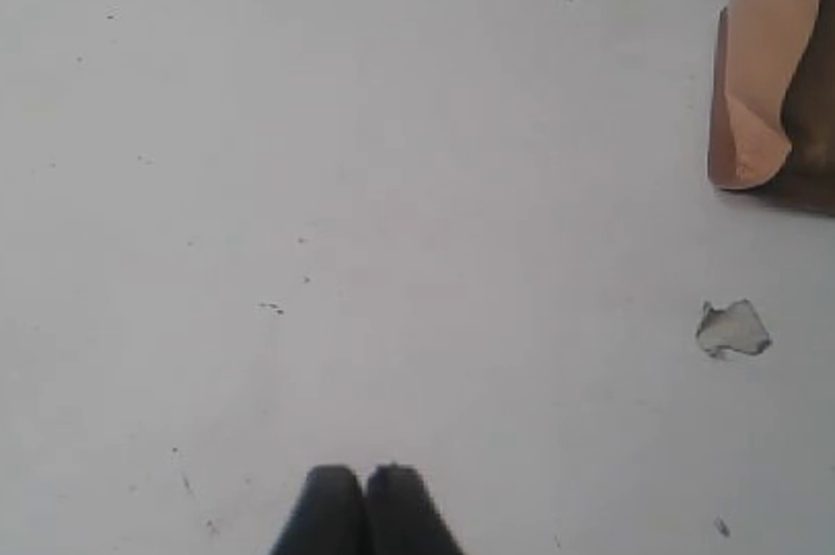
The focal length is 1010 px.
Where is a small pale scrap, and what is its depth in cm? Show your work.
Pixel: (733, 327)
Edge pixels: (697, 330), (763, 327)
Span in the image = √((763 - 697)² + (330 - 327)²) = 66 px
True span ≈ 1.9 cm
Distance = focal length × true span / span in the image = 1010 × 1.9 / 66 = 29.1 cm
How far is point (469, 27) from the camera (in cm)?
42.7
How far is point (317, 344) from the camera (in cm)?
30.2
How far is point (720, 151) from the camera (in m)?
0.333
